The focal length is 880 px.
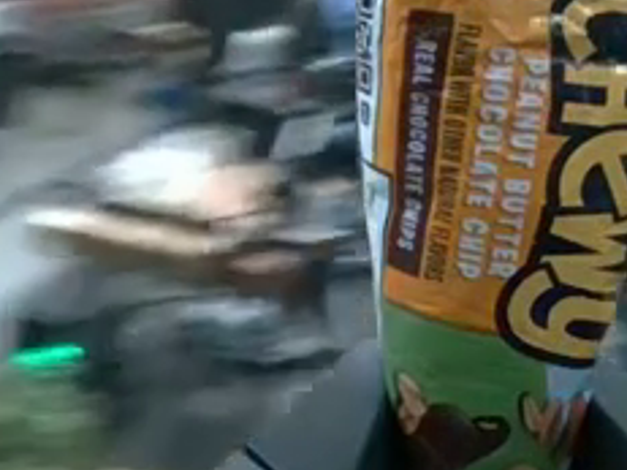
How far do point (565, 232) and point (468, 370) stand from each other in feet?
0.05

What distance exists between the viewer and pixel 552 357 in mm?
74

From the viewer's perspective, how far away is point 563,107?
66 millimetres

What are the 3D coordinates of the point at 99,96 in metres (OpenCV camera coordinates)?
(-0.984, -0.644, 4.210)

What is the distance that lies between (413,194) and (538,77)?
0.01m

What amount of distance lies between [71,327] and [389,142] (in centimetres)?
178.2

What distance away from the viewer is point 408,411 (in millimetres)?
80

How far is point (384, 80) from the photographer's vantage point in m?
0.07

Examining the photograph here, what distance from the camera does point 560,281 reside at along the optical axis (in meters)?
0.07

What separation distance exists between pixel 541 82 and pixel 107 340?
5.827 ft

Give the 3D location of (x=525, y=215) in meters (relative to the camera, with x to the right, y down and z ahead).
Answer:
(0.017, -0.002, 0.069)

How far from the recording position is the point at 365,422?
80 millimetres

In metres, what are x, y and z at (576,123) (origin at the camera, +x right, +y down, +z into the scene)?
(0.020, -0.009, 0.066)

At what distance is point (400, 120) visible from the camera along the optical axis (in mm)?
69

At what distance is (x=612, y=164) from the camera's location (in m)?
0.07

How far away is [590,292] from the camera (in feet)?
0.23

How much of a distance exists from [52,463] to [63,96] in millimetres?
3827
